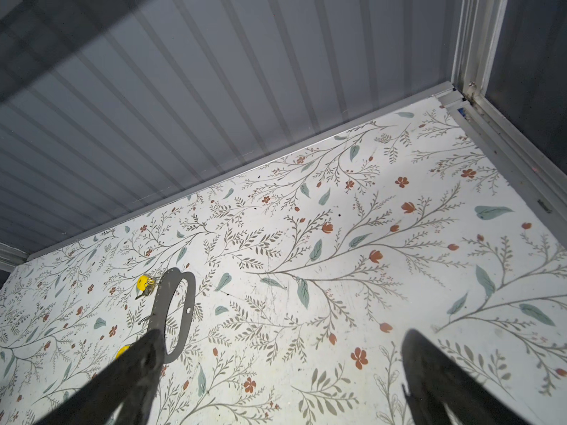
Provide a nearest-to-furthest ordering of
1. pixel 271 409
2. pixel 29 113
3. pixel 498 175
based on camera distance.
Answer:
pixel 271 409 → pixel 498 175 → pixel 29 113

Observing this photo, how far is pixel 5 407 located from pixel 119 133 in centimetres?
48.6

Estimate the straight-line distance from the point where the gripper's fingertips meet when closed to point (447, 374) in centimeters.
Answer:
5.5

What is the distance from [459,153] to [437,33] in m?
0.184

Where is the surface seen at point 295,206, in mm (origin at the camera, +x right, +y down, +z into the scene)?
(18, -10, 384)

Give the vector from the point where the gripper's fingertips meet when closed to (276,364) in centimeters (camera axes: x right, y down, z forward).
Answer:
(-0.7, 11.4, 18.1)

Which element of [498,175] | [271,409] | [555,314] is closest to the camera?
[555,314]

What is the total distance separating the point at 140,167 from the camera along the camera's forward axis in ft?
1.681

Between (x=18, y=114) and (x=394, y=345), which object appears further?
(x=18, y=114)

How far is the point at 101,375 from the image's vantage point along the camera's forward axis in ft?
0.231

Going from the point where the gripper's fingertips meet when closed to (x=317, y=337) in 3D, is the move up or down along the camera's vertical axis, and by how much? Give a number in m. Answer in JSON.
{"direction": "down", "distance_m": 0.085}

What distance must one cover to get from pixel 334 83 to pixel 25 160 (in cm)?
61.9

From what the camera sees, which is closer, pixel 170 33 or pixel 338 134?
pixel 170 33

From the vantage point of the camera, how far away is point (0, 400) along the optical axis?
430 millimetres

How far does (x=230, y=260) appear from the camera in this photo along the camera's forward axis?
38.1cm

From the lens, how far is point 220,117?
17.14 inches

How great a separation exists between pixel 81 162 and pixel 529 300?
71.9cm

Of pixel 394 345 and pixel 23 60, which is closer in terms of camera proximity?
pixel 394 345

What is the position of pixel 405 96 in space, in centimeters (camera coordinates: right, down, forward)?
(22.1, -19.8, 42.7)

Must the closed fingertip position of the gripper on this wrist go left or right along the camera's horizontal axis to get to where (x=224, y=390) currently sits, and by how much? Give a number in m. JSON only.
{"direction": "left", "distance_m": 0.069}

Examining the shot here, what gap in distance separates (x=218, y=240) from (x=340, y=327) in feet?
0.784

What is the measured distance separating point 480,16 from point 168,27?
1.410 feet

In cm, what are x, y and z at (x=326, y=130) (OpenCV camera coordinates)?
(8.4, -15.3, 47.2)

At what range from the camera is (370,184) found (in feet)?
1.139

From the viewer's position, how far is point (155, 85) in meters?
0.385

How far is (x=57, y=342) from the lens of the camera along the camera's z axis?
17.64 inches

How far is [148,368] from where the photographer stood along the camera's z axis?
79 millimetres
